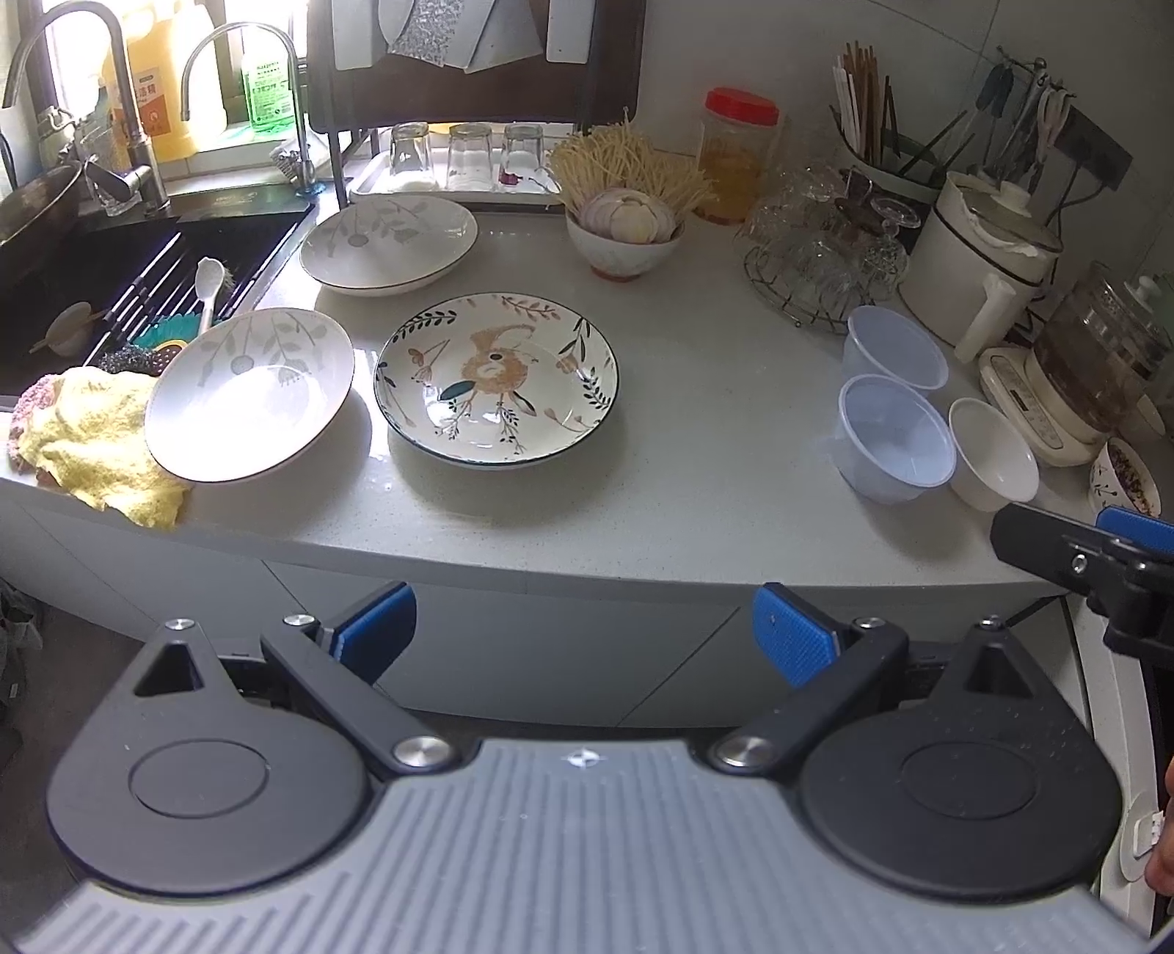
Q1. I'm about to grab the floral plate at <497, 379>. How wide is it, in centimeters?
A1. Looks like 18.3 cm.

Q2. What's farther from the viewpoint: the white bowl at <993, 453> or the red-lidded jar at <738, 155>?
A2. The red-lidded jar is further away.

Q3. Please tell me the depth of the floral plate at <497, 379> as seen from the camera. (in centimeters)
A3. I'd say 42.5 cm.

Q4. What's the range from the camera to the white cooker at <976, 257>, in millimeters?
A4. I'd say 474 mm.

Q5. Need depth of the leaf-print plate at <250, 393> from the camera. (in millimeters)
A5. I'd estimate 391 mm.

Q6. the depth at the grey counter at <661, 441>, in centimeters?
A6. It's roughly 41.8 cm from the lens.

